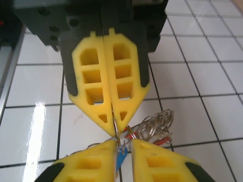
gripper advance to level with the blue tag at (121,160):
10.7 cm
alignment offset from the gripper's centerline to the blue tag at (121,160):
left by 0.3 cm and down by 14.3 cm
